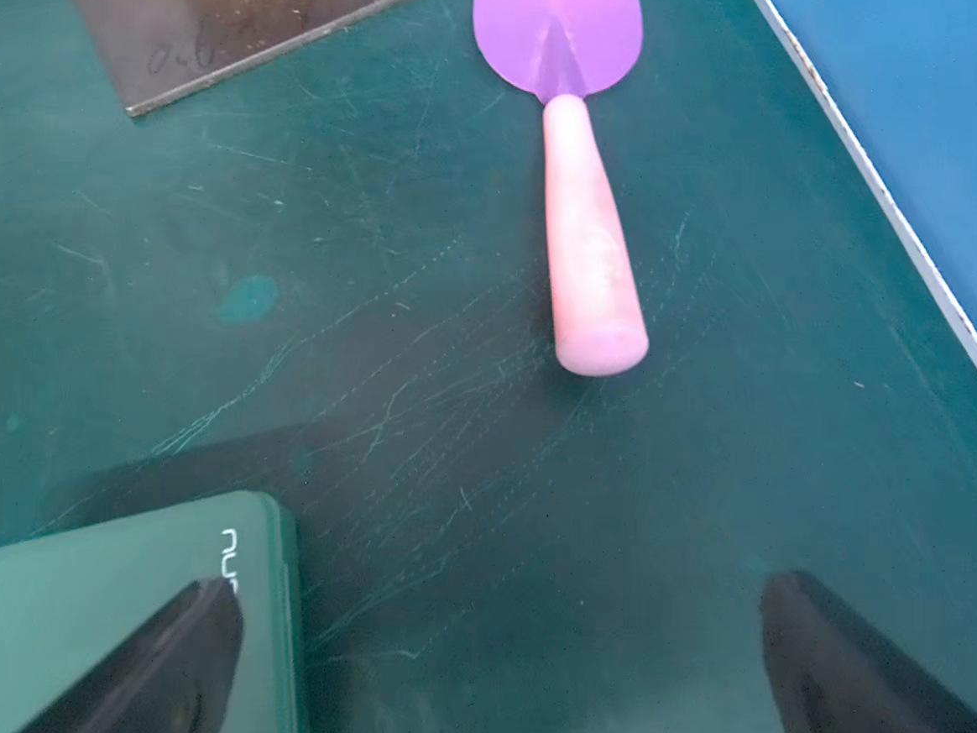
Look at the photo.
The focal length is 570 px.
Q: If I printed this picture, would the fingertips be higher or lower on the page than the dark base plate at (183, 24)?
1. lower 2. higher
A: 1
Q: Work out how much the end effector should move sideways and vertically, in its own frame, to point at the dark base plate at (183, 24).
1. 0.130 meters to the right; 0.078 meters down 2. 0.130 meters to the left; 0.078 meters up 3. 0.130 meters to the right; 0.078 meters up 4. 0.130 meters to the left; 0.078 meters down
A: 2
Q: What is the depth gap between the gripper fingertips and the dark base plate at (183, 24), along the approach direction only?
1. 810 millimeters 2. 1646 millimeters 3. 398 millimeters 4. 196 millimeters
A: 4
